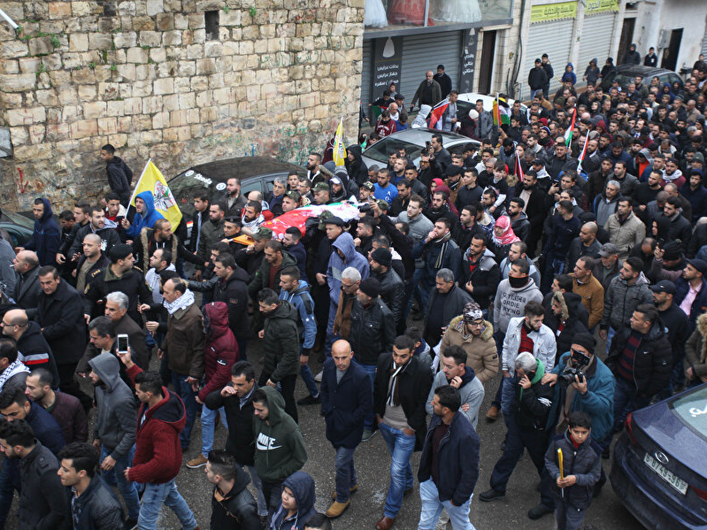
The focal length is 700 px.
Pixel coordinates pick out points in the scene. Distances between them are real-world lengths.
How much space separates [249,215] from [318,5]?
298 inches

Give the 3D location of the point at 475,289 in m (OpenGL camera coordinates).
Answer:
(1.38, -0.28, -7.99)

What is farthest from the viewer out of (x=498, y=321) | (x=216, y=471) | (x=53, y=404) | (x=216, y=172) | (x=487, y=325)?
(x=216, y=172)

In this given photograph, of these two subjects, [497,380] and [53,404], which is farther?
[497,380]

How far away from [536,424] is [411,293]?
123 inches

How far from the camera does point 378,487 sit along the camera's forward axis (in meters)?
6.57

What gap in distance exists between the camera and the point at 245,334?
709 cm

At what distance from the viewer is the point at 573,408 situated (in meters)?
6.16

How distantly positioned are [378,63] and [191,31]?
8.34 m

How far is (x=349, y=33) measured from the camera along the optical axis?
1563cm

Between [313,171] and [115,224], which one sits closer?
[115,224]

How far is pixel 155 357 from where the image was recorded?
28.4ft

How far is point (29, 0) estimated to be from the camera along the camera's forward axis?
35.6ft

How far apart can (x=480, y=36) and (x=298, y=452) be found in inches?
823

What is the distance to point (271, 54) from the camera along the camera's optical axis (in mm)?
14310

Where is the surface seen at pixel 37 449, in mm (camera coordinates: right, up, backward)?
(-2214, -1290, -4882)

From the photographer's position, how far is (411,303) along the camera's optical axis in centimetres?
952

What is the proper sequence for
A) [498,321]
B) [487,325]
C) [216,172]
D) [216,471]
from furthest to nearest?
[216,172], [498,321], [487,325], [216,471]

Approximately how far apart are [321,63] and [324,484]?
10.9 metres

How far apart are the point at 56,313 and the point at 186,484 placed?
2.07 meters

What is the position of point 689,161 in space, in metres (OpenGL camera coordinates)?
(5.91, 1.82, -12.49)

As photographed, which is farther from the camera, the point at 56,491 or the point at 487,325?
the point at 487,325

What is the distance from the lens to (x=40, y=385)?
536 centimetres
